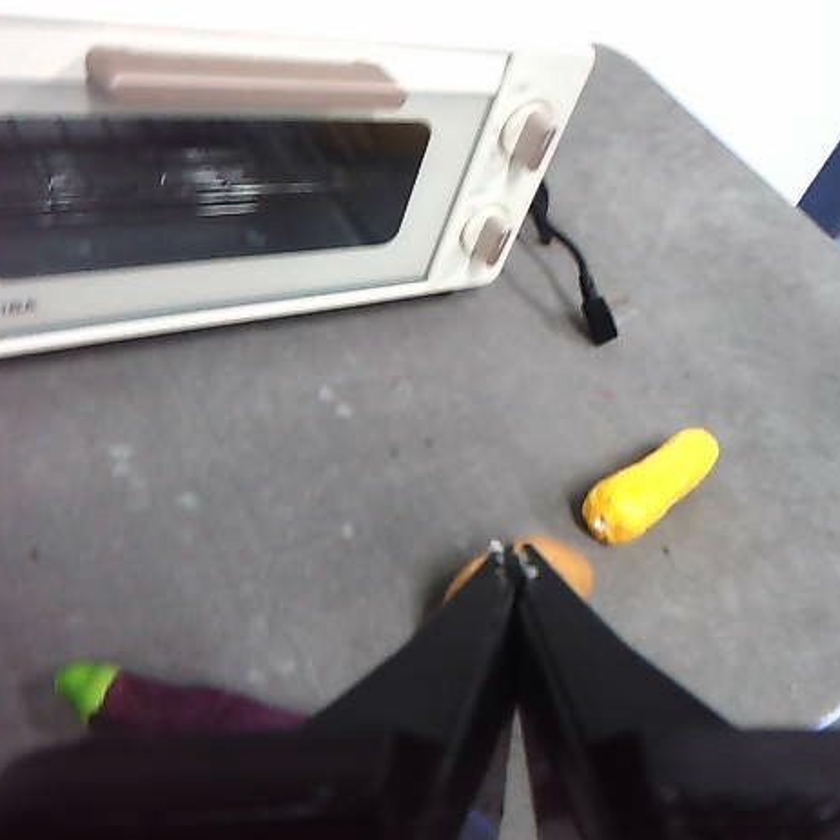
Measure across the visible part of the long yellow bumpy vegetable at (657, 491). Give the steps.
Real size ≈ 3.5 cm
Edges: (638, 461), (668, 509)
Size in the image = sqrt((668 - 638)^2 + (509 - 461)^2) = 57 px
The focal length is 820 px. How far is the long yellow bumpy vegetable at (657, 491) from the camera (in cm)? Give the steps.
Depth = focal length * real size / size in the image = 820 * 3.5 / 57 = 50.4 cm
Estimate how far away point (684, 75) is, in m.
1.248
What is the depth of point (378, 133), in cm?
44.2
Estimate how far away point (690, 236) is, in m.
0.829
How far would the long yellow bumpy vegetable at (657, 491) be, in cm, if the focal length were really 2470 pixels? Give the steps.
Depth = focal length * real size / size in the image = 2470 * 3.5 / 57 = 151.7 cm
